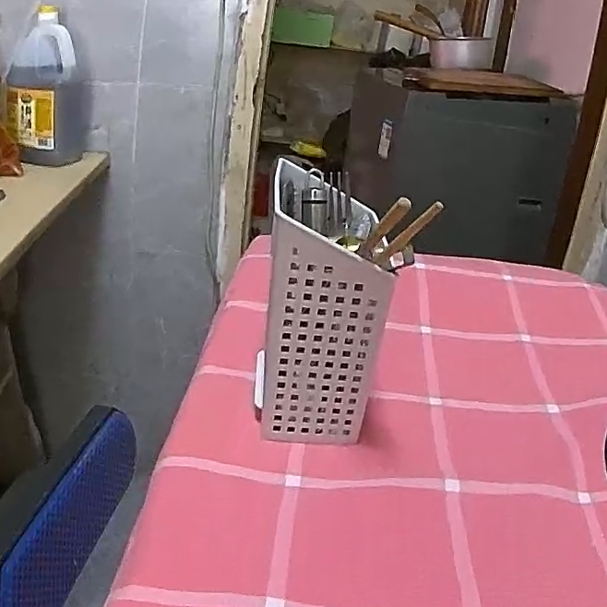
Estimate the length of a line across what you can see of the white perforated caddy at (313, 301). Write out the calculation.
Actual size ~ 7.2 cm
Edge pixels: (268, 298), (388, 308)
Apparent size = sqrt((388 - 268)**2 + (308 - 298)**2) = 120 px
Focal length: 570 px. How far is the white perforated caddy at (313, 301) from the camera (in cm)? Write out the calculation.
Distance = focal length * actual size / apparent size = 570 * 7.2 / 120 = 34.2 cm
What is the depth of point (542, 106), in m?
1.400
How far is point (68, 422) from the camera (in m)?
1.094
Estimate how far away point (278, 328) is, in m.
0.341
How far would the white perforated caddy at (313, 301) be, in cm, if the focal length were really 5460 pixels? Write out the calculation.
Distance = focal length * actual size / apparent size = 5460 * 7.2 / 120 = 327.6 cm
